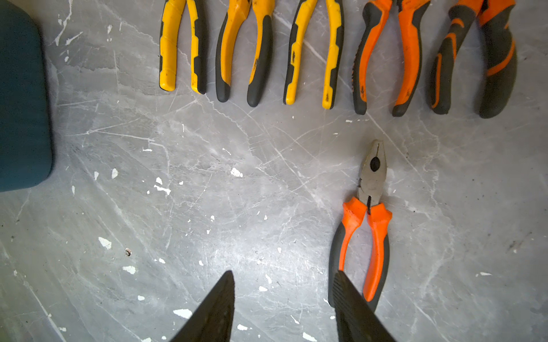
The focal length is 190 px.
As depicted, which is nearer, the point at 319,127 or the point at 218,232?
the point at 319,127

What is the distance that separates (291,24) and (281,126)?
0.099m

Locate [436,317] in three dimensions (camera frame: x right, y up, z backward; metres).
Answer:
(0.157, -0.136, -0.193)

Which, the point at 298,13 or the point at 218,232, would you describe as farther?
the point at 218,232

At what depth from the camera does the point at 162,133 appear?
23.4 centimetres

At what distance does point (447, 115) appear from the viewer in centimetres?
18.1

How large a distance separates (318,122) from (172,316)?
285 millimetres

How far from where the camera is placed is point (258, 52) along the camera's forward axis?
0.191 metres

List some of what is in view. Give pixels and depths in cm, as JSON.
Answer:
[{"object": "grey table", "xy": [178, 178], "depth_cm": 23.3}]

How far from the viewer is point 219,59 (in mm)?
199

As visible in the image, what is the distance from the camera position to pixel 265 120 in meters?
0.212

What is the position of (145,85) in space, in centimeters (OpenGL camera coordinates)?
(-16.4, 9.8, -23.5)

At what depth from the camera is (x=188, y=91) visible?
0.740 ft

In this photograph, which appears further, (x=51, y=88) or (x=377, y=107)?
(x=51, y=88)

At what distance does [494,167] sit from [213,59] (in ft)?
0.981

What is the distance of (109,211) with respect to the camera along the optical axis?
252 millimetres

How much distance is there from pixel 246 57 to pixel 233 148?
9.4cm

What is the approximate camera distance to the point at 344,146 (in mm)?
199
